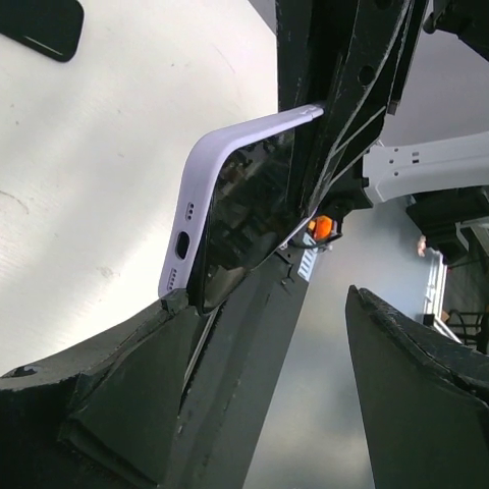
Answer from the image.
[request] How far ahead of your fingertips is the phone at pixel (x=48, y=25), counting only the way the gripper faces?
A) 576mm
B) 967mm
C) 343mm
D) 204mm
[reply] C)
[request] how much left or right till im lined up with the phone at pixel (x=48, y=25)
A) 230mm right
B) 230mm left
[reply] B)
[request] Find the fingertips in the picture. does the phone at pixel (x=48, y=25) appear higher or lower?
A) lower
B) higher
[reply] B)
